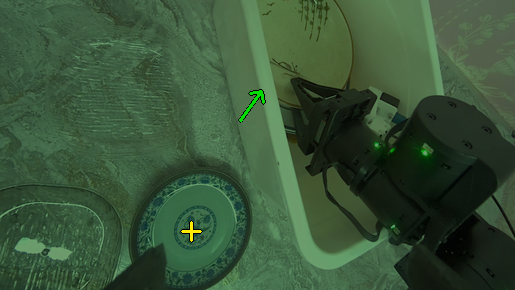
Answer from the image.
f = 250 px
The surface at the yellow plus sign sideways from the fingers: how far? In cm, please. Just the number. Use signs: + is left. +12.6
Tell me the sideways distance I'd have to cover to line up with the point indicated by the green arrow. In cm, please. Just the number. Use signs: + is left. +1.8
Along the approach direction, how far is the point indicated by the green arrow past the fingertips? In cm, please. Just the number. 12.8
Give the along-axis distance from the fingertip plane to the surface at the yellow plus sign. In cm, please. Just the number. 17.8
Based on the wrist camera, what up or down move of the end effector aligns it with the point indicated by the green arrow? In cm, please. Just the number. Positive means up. +1.4
